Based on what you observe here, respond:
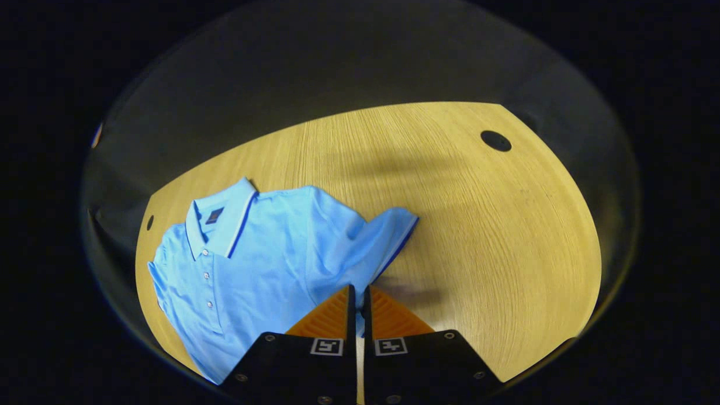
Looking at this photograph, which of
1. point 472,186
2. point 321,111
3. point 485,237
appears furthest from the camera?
point 321,111

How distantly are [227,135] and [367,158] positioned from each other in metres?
0.283

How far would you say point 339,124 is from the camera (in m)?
0.289

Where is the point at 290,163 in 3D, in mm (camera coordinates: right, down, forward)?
(-102, -66, 256)

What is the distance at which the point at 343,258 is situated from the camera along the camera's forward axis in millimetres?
167

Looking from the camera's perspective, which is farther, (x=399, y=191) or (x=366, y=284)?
(x=399, y=191)

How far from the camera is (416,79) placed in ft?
0.751

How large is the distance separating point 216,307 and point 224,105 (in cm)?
33.8

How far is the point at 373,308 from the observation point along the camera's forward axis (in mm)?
101

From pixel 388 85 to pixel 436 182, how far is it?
19.6 centimetres

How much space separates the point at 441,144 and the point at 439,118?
0.248ft

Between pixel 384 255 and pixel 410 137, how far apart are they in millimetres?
188

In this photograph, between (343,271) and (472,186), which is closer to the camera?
(343,271)

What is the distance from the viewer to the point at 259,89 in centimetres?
20.1

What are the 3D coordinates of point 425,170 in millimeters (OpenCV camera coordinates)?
(77, -43, 209)

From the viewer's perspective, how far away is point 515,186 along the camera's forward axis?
0.581 feet

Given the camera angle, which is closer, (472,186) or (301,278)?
(301,278)

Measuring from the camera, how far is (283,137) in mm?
298

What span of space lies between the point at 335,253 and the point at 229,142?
13.40 inches

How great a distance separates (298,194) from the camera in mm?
206

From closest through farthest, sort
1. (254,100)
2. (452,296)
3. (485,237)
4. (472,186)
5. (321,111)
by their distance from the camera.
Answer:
(452,296) < (485,237) < (472,186) < (254,100) < (321,111)

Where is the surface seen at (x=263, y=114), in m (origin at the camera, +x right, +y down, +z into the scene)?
(-0.164, -0.173, 0.258)

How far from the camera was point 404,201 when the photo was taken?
0.628ft
